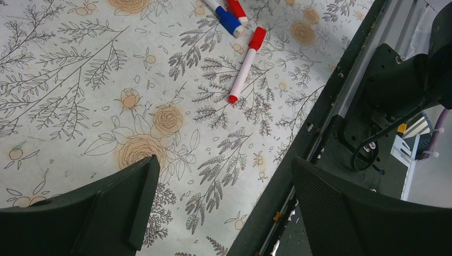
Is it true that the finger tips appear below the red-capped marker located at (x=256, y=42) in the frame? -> yes
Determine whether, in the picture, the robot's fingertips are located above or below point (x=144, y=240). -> above
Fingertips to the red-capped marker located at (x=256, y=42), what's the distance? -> 17.0 centimetres
